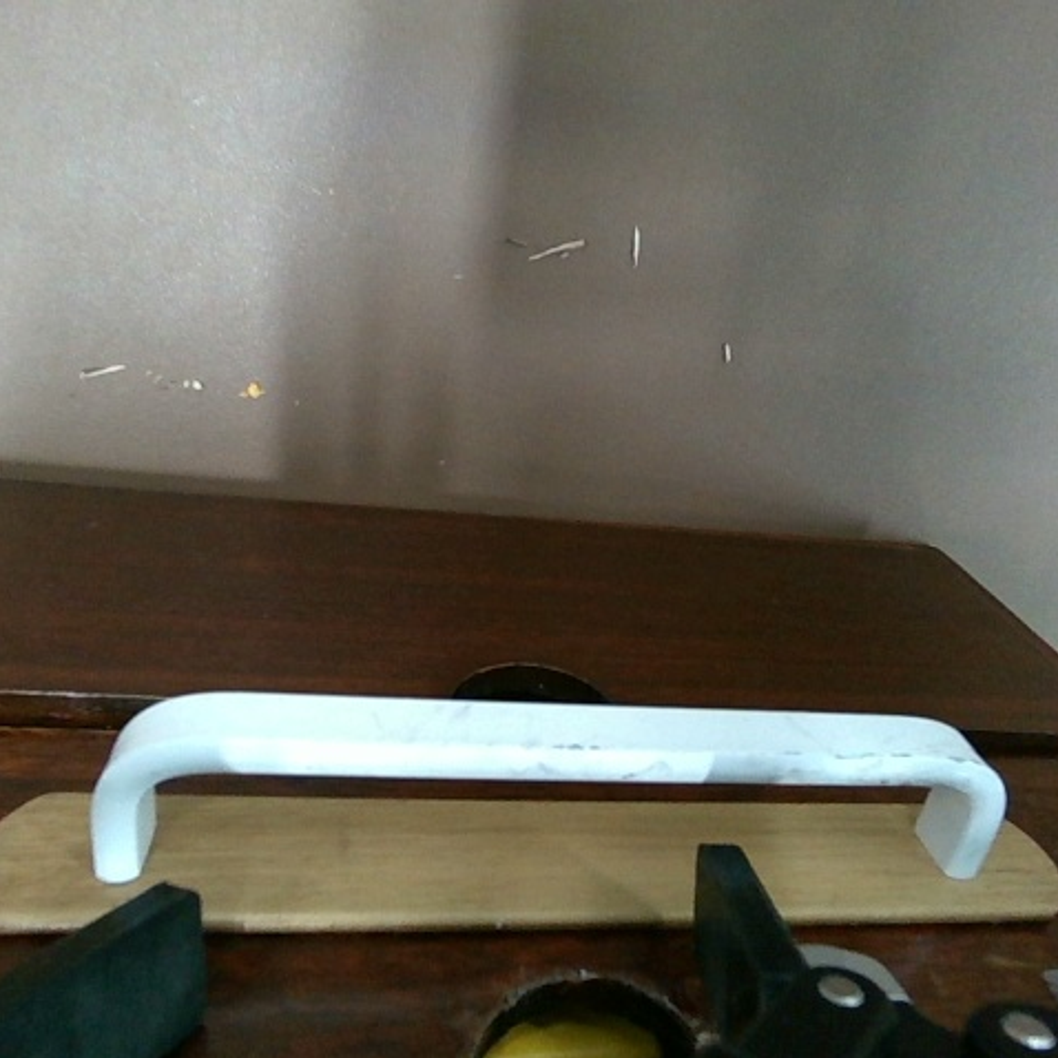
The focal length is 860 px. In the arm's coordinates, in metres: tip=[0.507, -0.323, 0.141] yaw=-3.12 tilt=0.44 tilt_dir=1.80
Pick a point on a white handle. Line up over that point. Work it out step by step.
White handle: pixel (204, 731)
Spot straight below the gripper: (424, 510)
Gap right in the image ≈ -0.036 m
Gap up in the image ≈ 0.044 m, after correcting for the viewing angle (in raw pixels, the point is below the landing spot)
Image right, in the arm's axes = (cos(yaw), sin(yaw)) = (cos(-3.12), sin(-3.12)) = (-1.000, -0.022)
Image up, in the arm's axes = (-sin(yaw), cos(yaw)) = (0.022, -1.000)
Move = gap right · image right + gap up · image up = -0.036 · (-1.000, -0.022) + 0.044 · (0.022, -1.000) = (0.037, -0.043) m
New position = tip + move = (0.507, -0.323) + (0.037, -0.043) = (0.544, -0.366) m
Length of the move = √(0.037² + (-0.043)²) = 0.057 m
Lined up before moving (within 0.02 m)? 0.057 ≥ 0.02, so no
